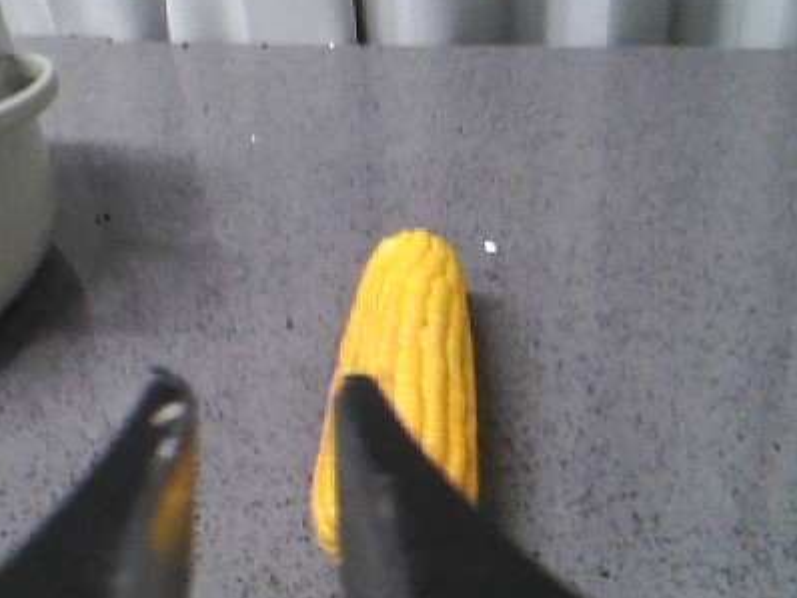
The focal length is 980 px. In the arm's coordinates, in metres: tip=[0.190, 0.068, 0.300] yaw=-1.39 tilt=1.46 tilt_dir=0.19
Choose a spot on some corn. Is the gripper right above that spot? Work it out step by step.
Corn: pixel (407, 337)
Where the gripper would land: below the image
Gap right in the image ≈ 0.035 m
Gap up in the image ≈ 0.191 m
Image right, in the arm's axes = (cos(yaw), sin(yaw)) = (cos(-1.39), sin(-1.39)) = (0.180, -0.984)
Image up, in the arm's axes = (-sin(yaw), cos(yaw)) = (0.984, 0.180)
Move = gap right * image right + gap up * image up = 0.035 * (0.180, -0.984) + 0.191 * (0.984, 0.180) = (0.194, 0.000) m
New position = tip + move = (0.190, 0.068) + (0.194, 0.000) = (0.384, 0.068) m
Length of the move = sqrt(0.194^2 + 0.000^2) = 0.194 m
Lined up (within 0.02 m)? 0.194 >= 0.02, so no
